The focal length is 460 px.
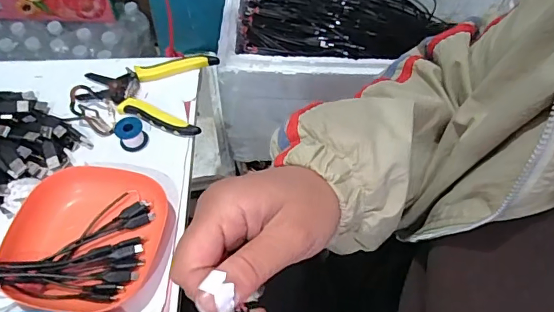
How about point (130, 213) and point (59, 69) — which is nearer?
point (130, 213)

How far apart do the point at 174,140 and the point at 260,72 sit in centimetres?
16.1

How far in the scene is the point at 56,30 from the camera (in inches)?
40.85

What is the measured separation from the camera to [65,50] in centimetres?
98.7

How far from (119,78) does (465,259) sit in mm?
439

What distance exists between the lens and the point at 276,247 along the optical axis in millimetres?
233

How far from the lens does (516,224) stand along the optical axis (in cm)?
24.4

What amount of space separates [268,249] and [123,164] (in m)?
0.304

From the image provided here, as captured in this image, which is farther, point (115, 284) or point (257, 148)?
point (257, 148)

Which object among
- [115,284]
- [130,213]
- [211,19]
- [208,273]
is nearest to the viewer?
[208,273]

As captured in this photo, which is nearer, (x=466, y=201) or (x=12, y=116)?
(x=466, y=201)

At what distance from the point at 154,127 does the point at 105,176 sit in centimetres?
8.6

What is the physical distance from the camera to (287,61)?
0.598m

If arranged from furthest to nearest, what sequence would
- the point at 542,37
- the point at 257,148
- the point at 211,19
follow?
the point at 211,19 → the point at 257,148 → the point at 542,37

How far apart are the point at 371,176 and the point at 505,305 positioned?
0.098m

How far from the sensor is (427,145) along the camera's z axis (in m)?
0.331

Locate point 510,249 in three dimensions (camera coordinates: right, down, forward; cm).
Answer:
(12.5, 5.0, 24.6)

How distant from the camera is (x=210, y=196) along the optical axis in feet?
0.788

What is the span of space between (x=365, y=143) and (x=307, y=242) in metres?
0.070

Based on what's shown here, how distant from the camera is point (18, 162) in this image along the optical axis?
442 millimetres

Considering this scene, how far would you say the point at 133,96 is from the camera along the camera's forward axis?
54.1 centimetres

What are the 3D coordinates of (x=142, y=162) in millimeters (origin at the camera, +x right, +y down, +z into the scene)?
(-145, 7, 490)

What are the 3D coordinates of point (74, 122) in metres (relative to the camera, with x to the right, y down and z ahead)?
(-0.230, -0.038, 0.514)
